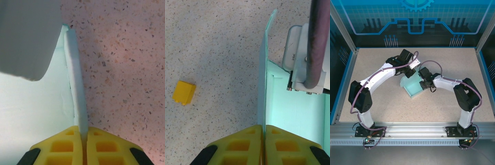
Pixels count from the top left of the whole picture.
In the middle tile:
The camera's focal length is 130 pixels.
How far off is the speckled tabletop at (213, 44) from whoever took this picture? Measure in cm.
Looking through the camera, the speckled tabletop at (213, 44) is about 28.1 centimeters away.
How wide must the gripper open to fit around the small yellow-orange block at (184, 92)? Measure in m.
The small yellow-orange block at (184, 92) is approximately 0.036 meters in width.
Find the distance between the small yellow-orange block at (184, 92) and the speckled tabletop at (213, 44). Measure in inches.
As the crow flies, the small yellow-orange block at (184, 92) to the speckled tabletop at (213, 44) is 4.5 inches.
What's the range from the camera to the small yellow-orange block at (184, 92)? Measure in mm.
Looking through the camera, the small yellow-orange block at (184, 92) is about 259 millimeters away.
